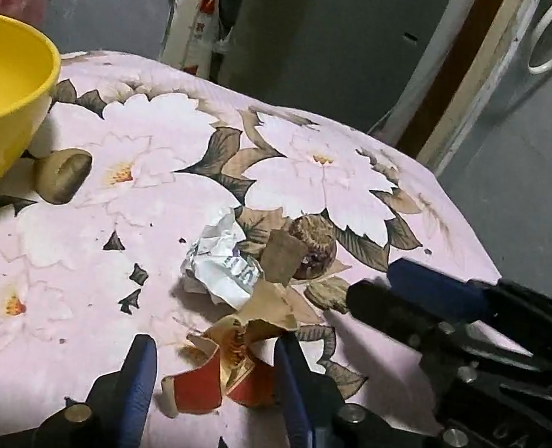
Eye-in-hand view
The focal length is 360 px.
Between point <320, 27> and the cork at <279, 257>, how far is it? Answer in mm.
971
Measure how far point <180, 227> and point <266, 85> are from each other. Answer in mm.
1021
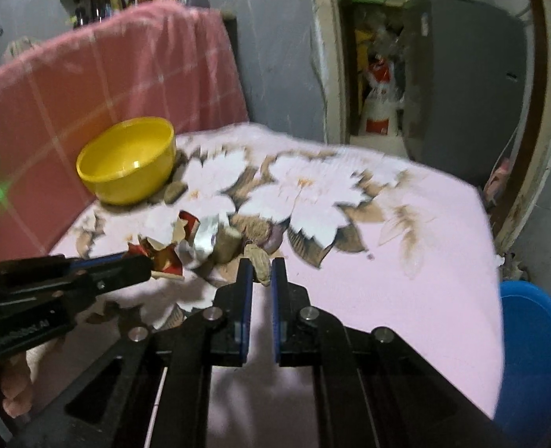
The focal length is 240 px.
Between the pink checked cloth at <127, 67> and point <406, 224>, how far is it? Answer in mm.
402
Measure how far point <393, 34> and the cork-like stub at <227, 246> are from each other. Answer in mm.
1502
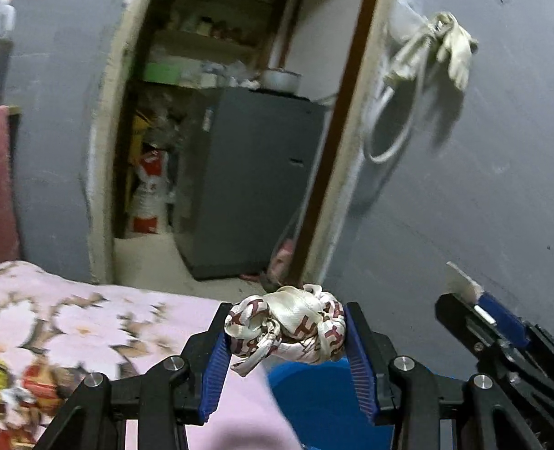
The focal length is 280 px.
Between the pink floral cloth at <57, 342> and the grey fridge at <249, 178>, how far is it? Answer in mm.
979
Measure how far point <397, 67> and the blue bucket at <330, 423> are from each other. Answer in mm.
864
